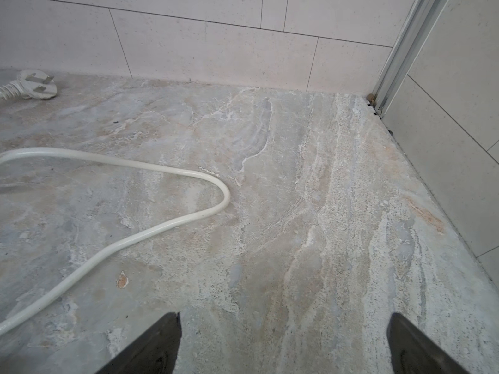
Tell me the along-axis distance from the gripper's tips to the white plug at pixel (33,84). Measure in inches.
10 inches

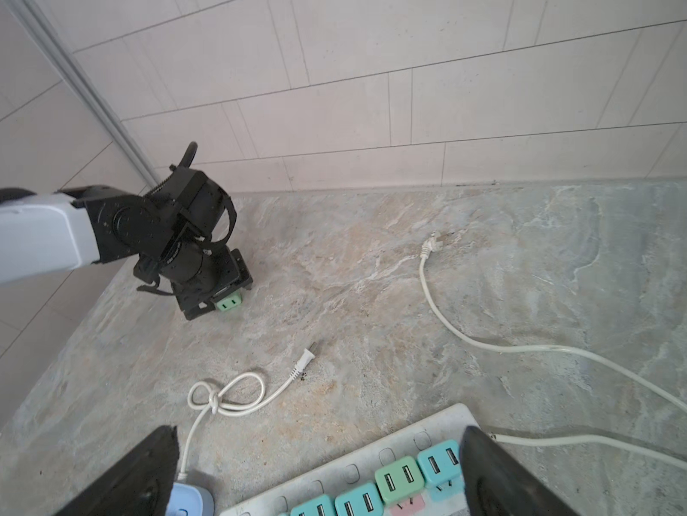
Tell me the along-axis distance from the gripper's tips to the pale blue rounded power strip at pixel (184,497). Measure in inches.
5 inches

